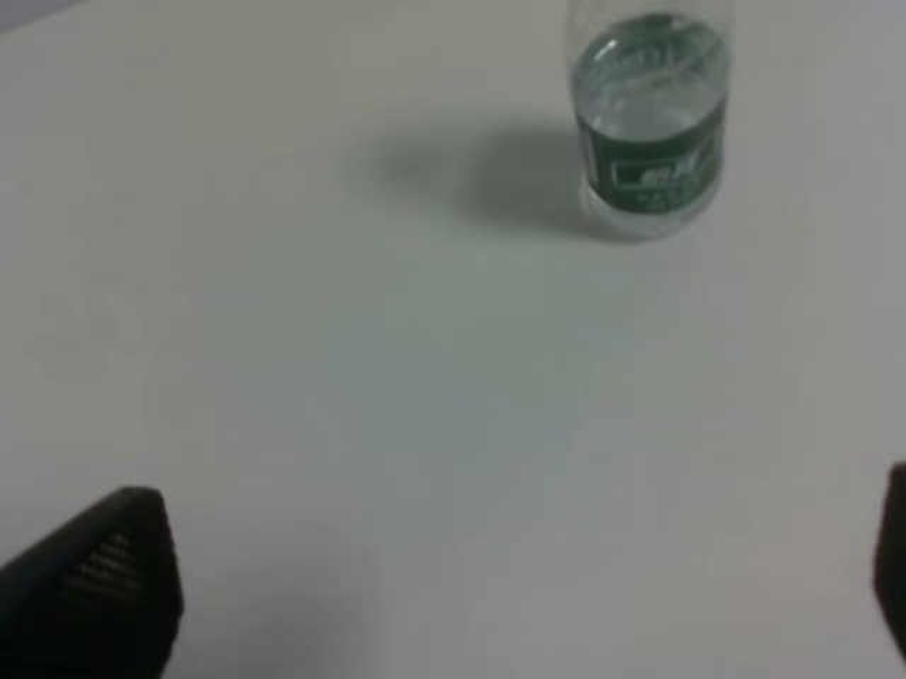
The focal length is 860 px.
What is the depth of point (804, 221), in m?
0.36
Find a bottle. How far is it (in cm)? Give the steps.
Position in the image: (651, 129)
Edge pixels: (575, 118), (724, 118)
Size in the image = 724 - 575 = 149 px
Physical size ≈ 5.4 cm
Depth = focal length * physical size / size in the image = 860 * 5.4 / 149 = 31.2 cm
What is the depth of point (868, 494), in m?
0.30
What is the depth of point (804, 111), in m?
0.38
